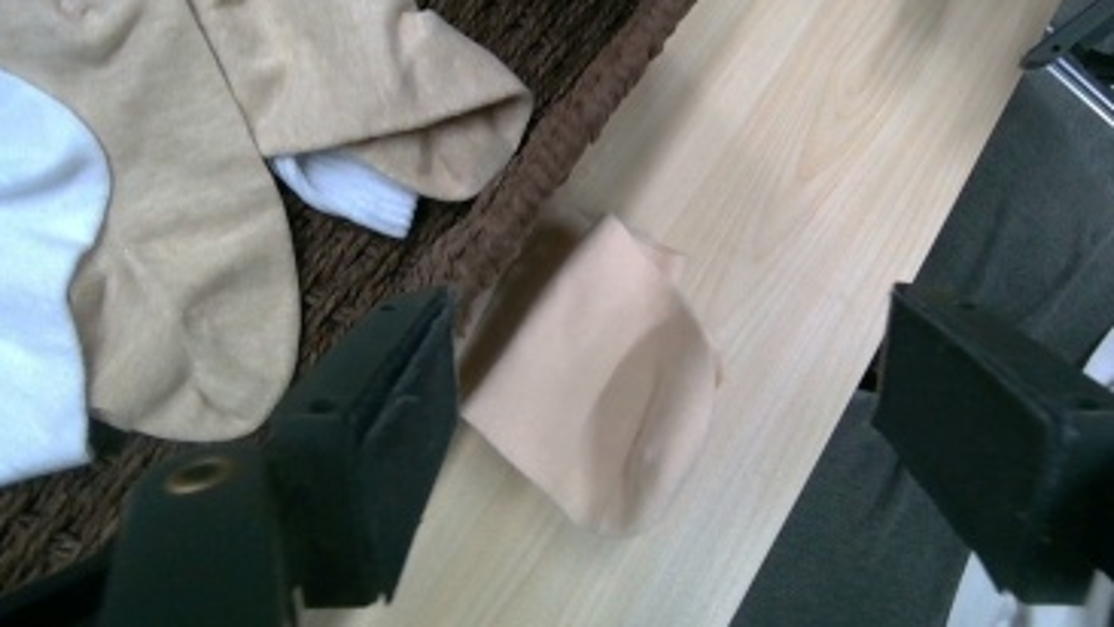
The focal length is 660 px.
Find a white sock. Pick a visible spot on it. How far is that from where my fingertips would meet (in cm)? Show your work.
Where the fingertips would meet: at (662, 330), depth ≈ 11.4 cm
White sock: at (19, 299), depth ≈ 18.6 cm
Forward = object depth − fingertip depth = 18.6 − 11.4 = 7.2 cm
Right of the fingertips ≈ -17.6 cm
Down from the fingertips ≈ -0.4 cm
Distance = √(forward² + right² + down²) = √(7.2² + (-17.6)² + (-0.4)²) = 19.0 cm
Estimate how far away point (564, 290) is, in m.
0.216
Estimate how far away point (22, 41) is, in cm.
18.5
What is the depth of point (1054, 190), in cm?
40.4
